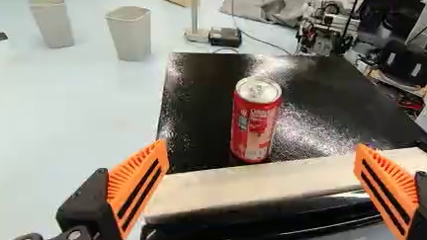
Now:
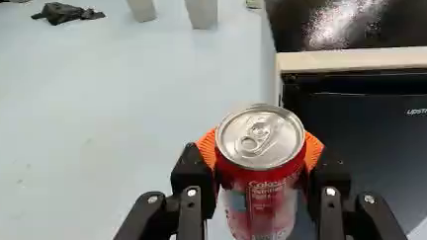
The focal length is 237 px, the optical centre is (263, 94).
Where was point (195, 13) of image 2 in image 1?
[121, 43]
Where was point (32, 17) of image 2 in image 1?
out of view
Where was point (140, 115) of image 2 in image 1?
[28, 173]
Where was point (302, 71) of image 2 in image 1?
[175, 216]
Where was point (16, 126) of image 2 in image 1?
out of view
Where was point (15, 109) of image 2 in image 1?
out of view
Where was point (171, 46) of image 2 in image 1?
[87, 81]
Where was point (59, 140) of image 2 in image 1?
out of view
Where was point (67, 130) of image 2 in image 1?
out of view
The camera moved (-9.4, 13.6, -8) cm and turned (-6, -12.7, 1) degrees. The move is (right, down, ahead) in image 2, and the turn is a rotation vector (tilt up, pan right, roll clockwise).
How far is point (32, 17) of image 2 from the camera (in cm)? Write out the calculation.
In image 1: out of view, so can't triangulate
Estimated depth ≈ 244.9 cm
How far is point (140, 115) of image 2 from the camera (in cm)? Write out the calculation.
In image 1: (28, 173)
Lens distortion: too large to triangulate
Estimated depth ≈ 139.8 cm
